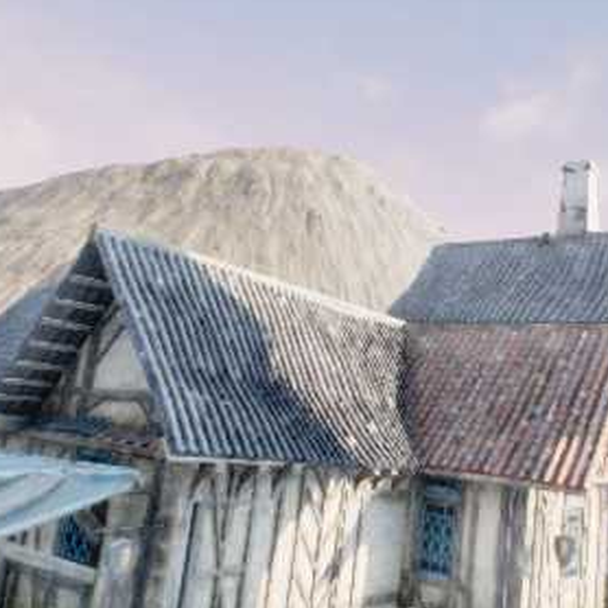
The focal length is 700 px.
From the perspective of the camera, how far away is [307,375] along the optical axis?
12179 millimetres

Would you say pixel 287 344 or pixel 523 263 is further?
pixel 523 263

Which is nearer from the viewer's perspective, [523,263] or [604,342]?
[604,342]

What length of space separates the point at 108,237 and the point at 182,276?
1.24m

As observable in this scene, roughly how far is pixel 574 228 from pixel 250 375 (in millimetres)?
12603

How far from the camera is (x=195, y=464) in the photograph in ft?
31.1

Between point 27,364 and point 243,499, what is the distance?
4205 millimetres

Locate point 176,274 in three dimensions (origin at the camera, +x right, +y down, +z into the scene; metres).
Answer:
(-1.87, -0.45, 11.34)

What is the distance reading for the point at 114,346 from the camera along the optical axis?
37.5 ft

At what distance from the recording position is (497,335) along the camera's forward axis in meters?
14.3

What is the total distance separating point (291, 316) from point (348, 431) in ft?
8.30

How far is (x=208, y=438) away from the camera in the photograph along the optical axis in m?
9.14

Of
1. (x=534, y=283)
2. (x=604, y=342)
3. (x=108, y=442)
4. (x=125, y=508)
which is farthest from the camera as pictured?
(x=534, y=283)

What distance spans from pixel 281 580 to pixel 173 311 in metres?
4.23

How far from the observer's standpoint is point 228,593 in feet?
32.1

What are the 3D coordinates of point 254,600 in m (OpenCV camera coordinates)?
(-0.61, 4.17, 10.11)

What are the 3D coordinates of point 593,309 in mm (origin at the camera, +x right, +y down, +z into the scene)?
(7217, 156, 16396)

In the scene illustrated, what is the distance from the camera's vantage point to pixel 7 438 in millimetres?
13386

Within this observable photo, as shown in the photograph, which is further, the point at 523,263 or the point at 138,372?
the point at 523,263

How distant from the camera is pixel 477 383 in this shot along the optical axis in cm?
1336

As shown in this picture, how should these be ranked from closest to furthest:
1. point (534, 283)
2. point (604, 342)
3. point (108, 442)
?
1. point (108, 442)
2. point (604, 342)
3. point (534, 283)

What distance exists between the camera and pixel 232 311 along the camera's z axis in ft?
38.5

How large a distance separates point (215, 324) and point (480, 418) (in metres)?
5.09
